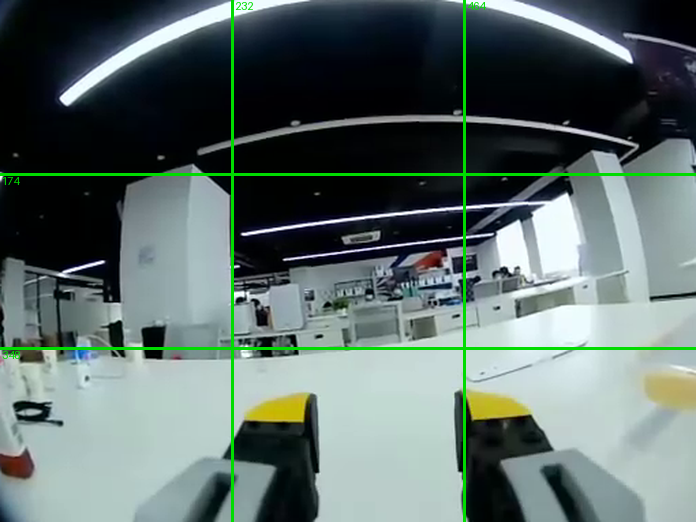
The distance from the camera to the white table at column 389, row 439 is 0.29 m.
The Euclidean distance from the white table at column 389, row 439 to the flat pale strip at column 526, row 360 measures 0.35 m.
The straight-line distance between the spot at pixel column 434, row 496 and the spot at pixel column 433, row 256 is 4.93 m.
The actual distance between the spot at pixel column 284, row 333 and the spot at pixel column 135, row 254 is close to 1.93 m.
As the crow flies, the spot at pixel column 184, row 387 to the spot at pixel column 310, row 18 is 2.19 m.
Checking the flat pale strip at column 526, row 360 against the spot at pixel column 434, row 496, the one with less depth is the spot at pixel column 434, row 496.
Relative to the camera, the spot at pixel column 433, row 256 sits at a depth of 4.88 m.
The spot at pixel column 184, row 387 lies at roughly 0.60 m from the camera.
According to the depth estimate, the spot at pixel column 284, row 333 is 2.33 m from the camera.
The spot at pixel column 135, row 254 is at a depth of 2.53 m.
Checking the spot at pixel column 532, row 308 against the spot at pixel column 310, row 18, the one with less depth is the spot at pixel column 310, row 18.
